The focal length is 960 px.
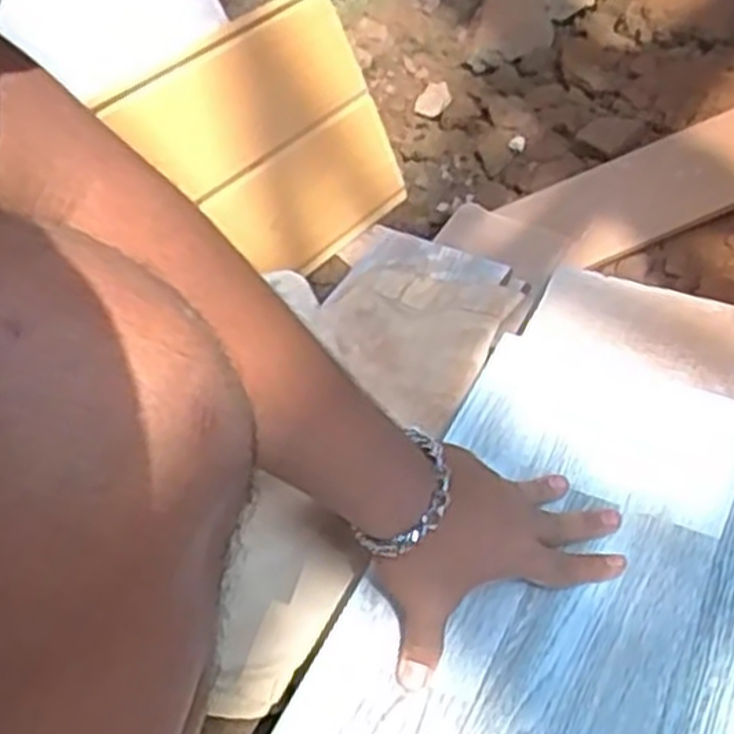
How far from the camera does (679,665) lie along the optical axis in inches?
21.01

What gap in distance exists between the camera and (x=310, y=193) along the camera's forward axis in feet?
2.970

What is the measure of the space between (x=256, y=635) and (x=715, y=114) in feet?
2.215

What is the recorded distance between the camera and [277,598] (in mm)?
630

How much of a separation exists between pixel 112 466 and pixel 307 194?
26.93 inches

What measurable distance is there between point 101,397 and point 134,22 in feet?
2.073

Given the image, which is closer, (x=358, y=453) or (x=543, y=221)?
(x=358, y=453)

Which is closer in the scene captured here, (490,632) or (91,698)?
(91,698)

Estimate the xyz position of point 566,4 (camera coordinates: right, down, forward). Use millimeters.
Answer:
(230, -412, 1115)

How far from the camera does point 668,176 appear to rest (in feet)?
2.960

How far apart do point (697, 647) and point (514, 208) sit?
0.507m

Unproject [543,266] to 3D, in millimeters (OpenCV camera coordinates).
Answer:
(155, -88, 839)

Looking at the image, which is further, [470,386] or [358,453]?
[470,386]

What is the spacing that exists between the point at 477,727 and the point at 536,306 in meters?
0.374

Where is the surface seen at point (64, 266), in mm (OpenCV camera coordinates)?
(-77, -25, 262)

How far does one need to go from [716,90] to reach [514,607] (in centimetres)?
64.9

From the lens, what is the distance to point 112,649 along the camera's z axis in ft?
0.816

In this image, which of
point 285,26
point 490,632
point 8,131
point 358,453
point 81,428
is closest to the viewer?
point 81,428

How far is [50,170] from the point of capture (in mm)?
323

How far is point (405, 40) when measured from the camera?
110.3cm

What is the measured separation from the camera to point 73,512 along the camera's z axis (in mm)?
241

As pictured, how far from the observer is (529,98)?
1.058 m

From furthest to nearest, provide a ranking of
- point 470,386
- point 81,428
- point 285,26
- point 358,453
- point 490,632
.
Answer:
point 285,26
point 470,386
point 490,632
point 358,453
point 81,428
